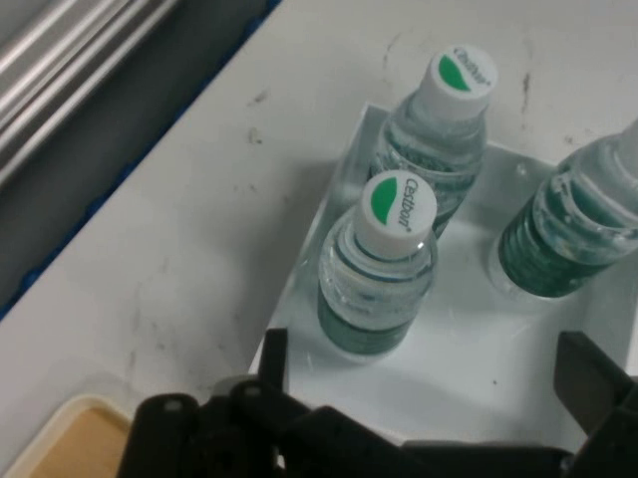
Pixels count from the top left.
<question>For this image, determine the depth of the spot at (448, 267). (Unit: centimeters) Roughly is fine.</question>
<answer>43cm</answer>
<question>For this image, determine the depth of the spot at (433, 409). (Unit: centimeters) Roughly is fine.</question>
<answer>39cm</answer>
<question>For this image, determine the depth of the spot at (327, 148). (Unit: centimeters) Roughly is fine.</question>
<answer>47cm</answer>
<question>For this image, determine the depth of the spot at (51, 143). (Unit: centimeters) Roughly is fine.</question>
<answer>59cm</answer>
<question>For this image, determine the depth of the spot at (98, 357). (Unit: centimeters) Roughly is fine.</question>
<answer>40cm</answer>
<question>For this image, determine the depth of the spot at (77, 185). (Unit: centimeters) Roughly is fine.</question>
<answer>66cm</answer>
